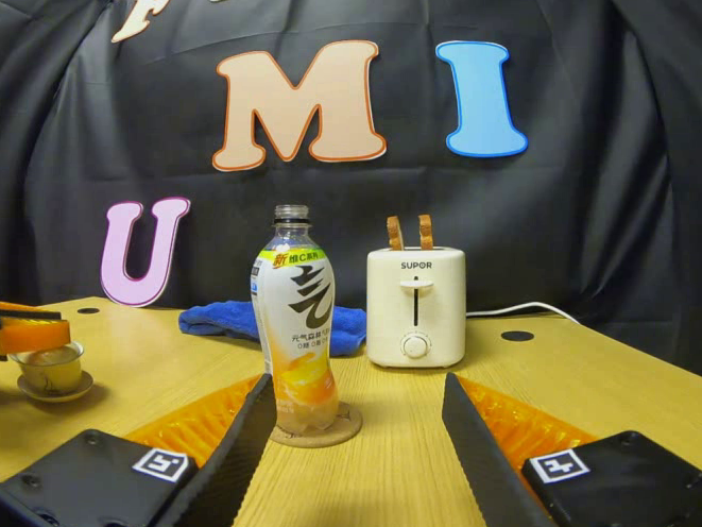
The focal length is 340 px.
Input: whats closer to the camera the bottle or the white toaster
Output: the bottle
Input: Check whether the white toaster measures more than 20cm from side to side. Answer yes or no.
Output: No.
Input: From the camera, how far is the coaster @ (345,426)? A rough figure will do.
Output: The coaster @ (345,426) sits about 26cm away.
